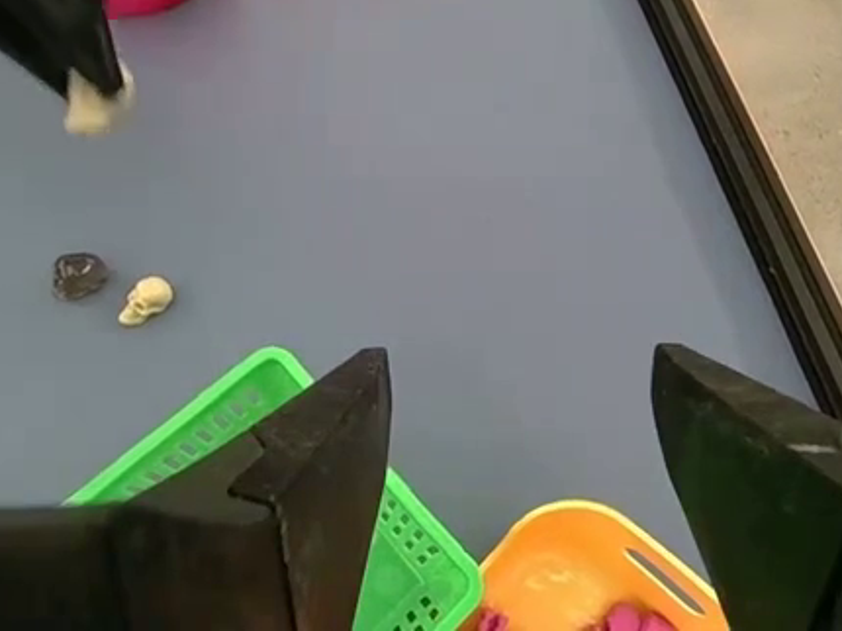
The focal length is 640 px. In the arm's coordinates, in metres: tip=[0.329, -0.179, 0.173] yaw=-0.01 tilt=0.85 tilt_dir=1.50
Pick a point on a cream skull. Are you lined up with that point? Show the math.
Cream skull: at (151, 296)
Going straight down, the gripper lands at: (454, 518)
Offset right in the picture ≈ -0.134 m
Offset up in the picture ≈ 0.088 m
Picture right, in the arm's axes = (cos(yaw), sin(yaw)) = (cos(-0.01), sin(-0.01)) = (1.000, -0.010)
Picture up, in the arm's axes = (-sin(yaw), cos(yaw)) = (0.010, 1.000)
Move = offset right × picture right + offset up × picture up = -0.134 × (1.000, -0.010) + 0.088 × (0.010, 1.000) = (-0.133, 0.089) m
Goal = tip + move = (0.329, -0.179) + (-0.133, 0.089) = (0.196, -0.090) m
Length of the move = √((-0.133)² + 0.089²) = 0.160 m
Lined up (within 0.02 m)? 0.160 ≥ 0.02, so no
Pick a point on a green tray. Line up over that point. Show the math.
Green tray: at (420, 582)
Going straight down, the gripper lands at: (454, 518)
Offset right in the picture ≈ -0.013 m
Offset up in the picture ≈ -0.024 m
Picture right, in the arm's axes = (cos(yaw), sin(yaw)) = (cos(-0.01), sin(-0.01)) = (1.000, -0.010)
Picture up, in the arm's axes = (-sin(yaw), cos(yaw)) = (0.010, 1.000)
Move = offset right × picture right + offset up × picture up = -0.013 × (1.000, -0.010) + (-0.024) × (0.010, 1.000) = (-0.013, -0.024) m
Goal = tip + move = (0.329, -0.179) + (-0.013, -0.024) = (0.316, -0.203) m
Length of the move = √((-0.013)² + (-0.024)²) = 0.027 m
Lined up already (within 0.02 m)? 0.027 ≥ 0.02, so no
